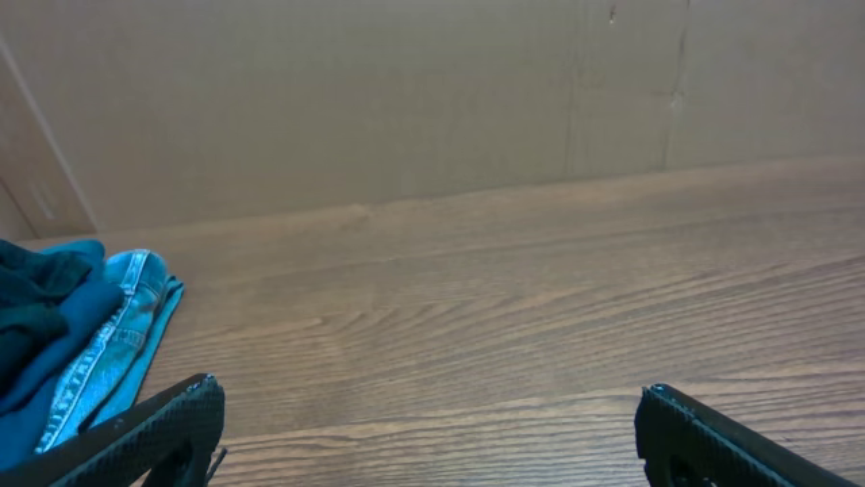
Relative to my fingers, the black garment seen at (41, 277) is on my left.
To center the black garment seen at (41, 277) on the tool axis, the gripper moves 28.9 cm left and 9.1 cm down.
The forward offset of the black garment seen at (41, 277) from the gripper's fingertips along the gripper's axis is 20.5 cm.
